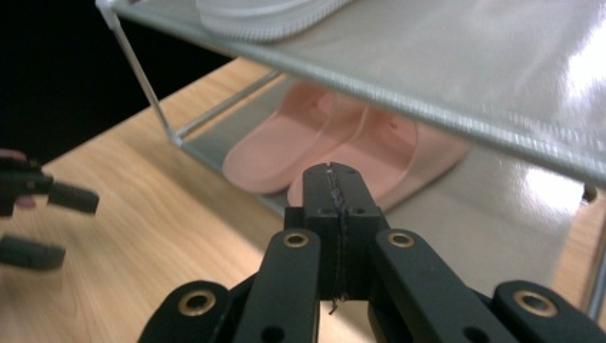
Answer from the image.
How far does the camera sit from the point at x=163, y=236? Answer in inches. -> 13.3 in.
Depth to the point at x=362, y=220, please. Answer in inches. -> Around 3.1 in.
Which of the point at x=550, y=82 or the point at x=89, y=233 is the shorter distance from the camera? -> That would be the point at x=550, y=82.
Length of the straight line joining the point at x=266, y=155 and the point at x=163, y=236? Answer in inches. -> Around 5.6 in.
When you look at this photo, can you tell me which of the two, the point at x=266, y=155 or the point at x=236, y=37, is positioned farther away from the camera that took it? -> The point at x=266, y=155 is deeper.
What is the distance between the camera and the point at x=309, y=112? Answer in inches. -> Depth: 16.3 in.
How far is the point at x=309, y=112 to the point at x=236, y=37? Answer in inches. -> 8.5 in or so.
